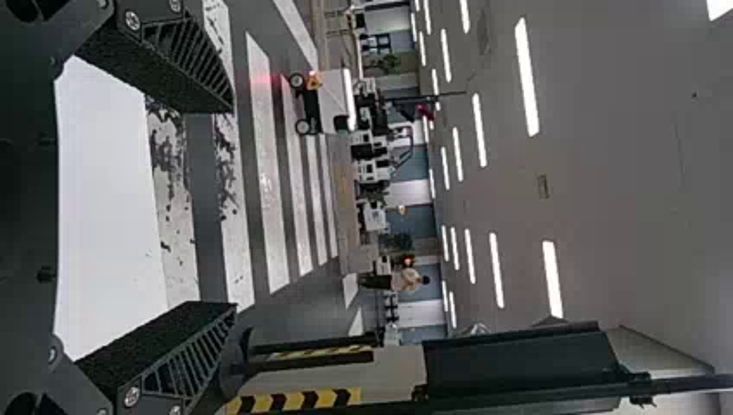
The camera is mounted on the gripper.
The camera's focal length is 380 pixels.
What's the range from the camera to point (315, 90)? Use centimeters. 449.3
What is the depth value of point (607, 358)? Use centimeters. 142.6
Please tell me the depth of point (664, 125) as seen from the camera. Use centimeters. 215.6
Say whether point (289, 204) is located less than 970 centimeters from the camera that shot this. Yes
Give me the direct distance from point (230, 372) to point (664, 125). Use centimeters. 291.6
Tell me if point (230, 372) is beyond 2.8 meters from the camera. No
